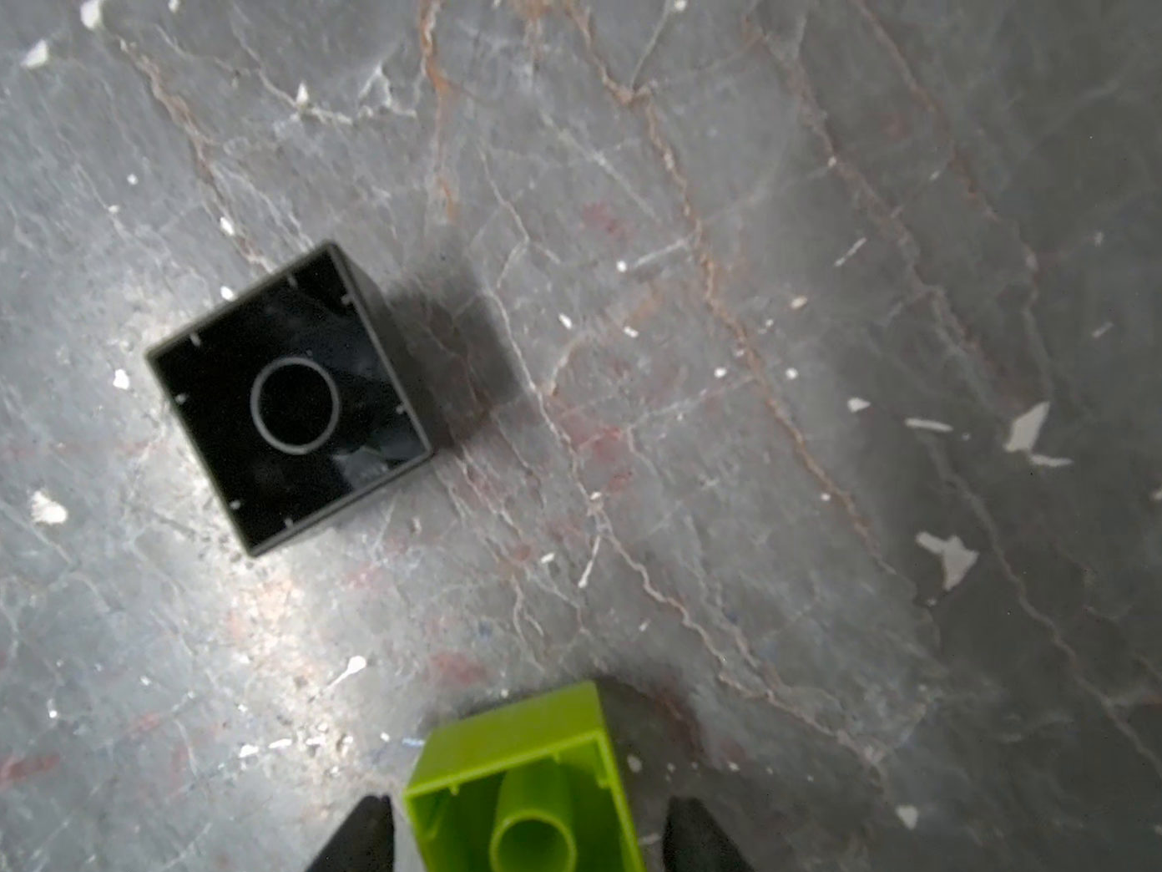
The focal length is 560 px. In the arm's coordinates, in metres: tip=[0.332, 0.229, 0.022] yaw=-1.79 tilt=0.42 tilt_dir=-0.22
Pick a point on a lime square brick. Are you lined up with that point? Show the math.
Lime square brick: at (533, 837)
Where the gripper would land: (543, 822)
Error right in the image ≈ -0.001 m
Error up in the image ≈ -0.003 m
Image right, in the arm's axes = (cos(yaw), sin(yaw)) = (cos(-1.79), sin(-1.79)) = (-0.217, -0.976)
Image up, in the arm's axes = (-sin(yaw), cos(yaw)) = (0.976, -0.217)
Move = error right × image right + error up × image up = -0.001 × (-0.217, -0.976) + (-0.003) × (0.976, -0.217) = (-0.003, 0.002) m
Target = tip + move = (0.332, 0.229) + (-0.003, 0.002) = (0.329, 0.231) m
Length of the move = √((-0.003)² + 0.002²) = 0.004 m
Lined up (within 0.02 m)? 0.004 < 0.02, so yes
